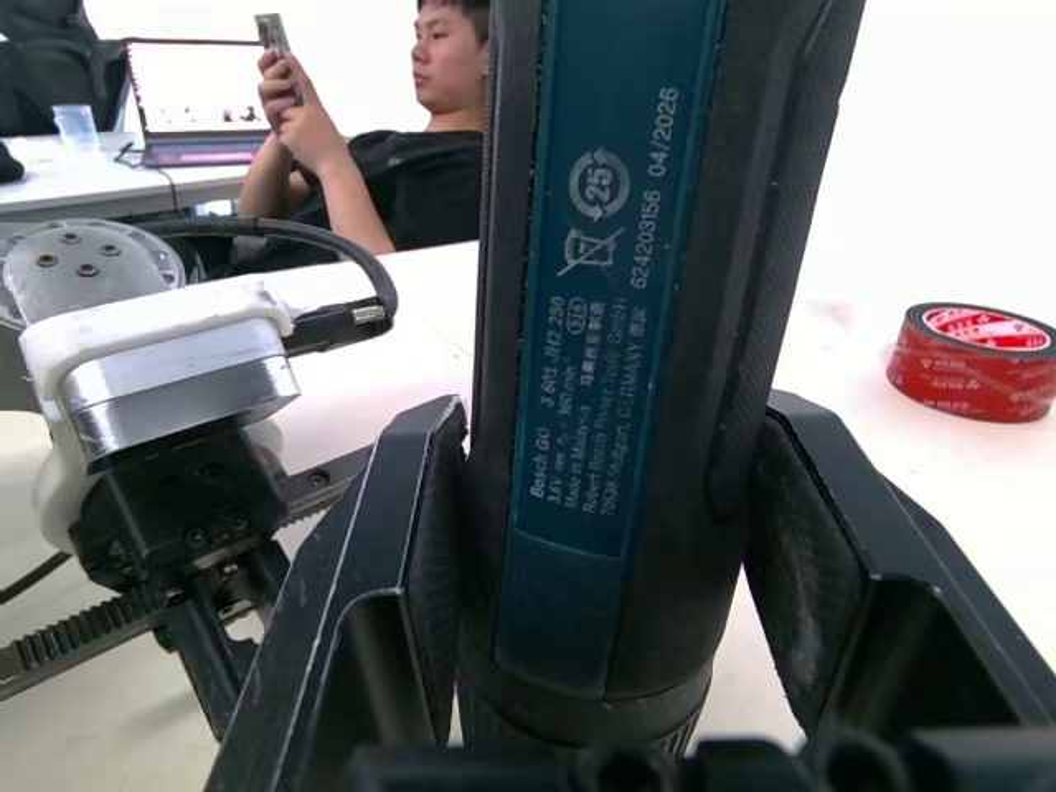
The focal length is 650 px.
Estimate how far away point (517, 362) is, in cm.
6.8
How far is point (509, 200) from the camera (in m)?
0.064
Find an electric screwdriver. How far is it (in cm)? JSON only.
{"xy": [662, 127], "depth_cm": 5.8}
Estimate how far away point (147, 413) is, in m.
0.119
